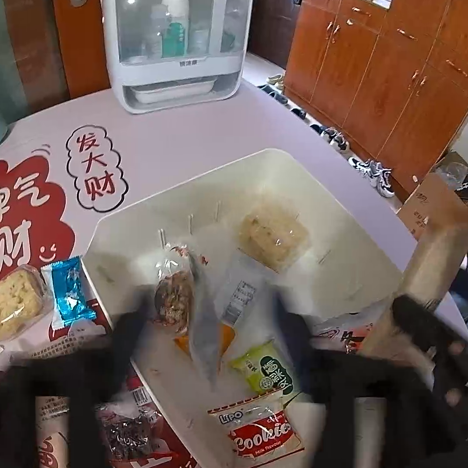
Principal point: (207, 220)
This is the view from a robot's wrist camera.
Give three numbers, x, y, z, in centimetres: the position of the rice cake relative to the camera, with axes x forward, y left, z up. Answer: (29.0, -7.2, -1.1)
